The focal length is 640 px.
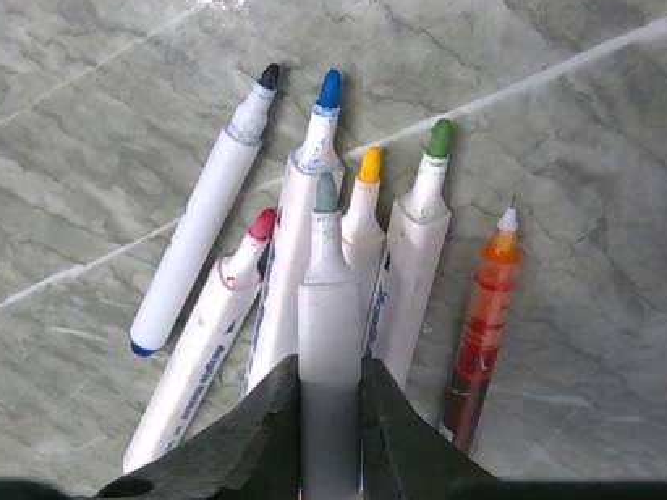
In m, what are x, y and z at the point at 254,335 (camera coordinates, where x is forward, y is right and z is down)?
(0.162, -0.020, 0.022)

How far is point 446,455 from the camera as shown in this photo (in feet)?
0.286

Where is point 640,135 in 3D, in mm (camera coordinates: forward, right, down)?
(127, 62, -23)

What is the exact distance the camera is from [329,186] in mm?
128

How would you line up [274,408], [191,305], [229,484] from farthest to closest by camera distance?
[191,305], [274,408], [229,484]

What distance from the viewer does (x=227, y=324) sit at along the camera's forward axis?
0.160 m

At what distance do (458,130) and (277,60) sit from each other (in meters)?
0.040

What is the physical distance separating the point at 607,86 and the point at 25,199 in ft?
0.458

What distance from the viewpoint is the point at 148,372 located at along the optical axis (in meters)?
0.187

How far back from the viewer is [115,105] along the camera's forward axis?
14.8cm

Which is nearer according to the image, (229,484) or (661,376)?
(229,484)

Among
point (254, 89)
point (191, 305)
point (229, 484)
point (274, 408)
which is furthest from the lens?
point (191, 305)

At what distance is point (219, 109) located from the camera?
14.3cm

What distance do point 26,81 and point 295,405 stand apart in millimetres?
96

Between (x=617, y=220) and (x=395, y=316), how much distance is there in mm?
53

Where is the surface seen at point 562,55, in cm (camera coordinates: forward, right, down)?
(12.3, 4.4, -3.7)

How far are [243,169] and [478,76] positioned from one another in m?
0.053

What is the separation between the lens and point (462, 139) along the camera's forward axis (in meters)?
0.135

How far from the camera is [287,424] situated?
0.118 meters

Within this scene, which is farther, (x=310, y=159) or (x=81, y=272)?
(x=81, y=272)

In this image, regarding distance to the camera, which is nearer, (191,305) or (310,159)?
(310,159)

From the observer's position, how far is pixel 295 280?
0.148m
